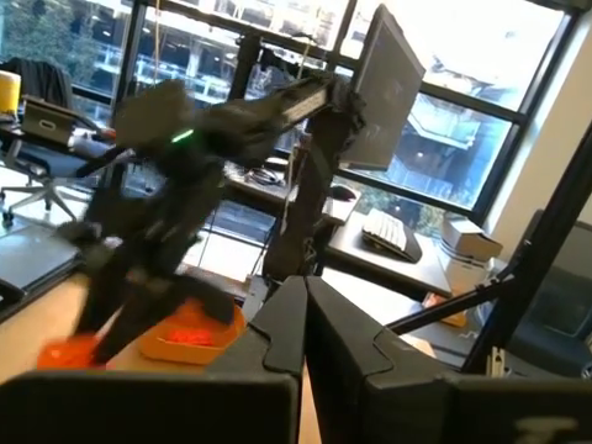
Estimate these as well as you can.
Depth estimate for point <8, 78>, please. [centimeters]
189.7 cm
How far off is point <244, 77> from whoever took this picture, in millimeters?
1134 mm
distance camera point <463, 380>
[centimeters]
3.7 cm
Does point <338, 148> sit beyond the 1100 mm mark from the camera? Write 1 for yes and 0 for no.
0
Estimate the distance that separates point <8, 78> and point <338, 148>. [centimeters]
207.6 cm
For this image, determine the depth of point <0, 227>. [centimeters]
242.8 cm
